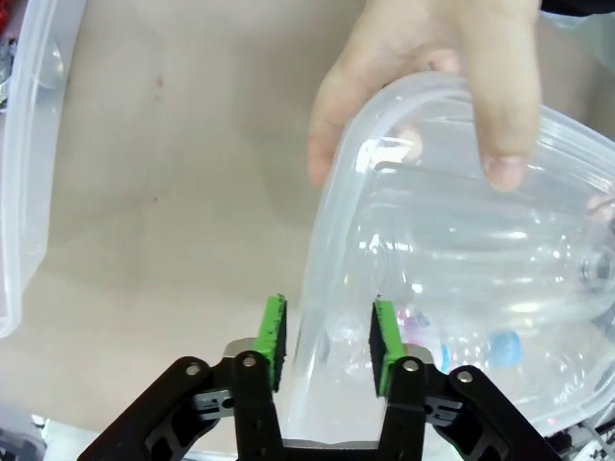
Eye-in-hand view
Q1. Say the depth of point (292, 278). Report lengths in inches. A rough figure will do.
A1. Around 13 inches

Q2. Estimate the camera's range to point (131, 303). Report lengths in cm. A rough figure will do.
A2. Around 28 centimetres

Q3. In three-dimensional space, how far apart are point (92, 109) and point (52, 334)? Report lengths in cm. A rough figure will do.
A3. Around 20 centimetres

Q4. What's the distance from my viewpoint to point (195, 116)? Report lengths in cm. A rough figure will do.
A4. Around 25 centimetres

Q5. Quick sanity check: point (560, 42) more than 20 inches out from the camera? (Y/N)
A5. N

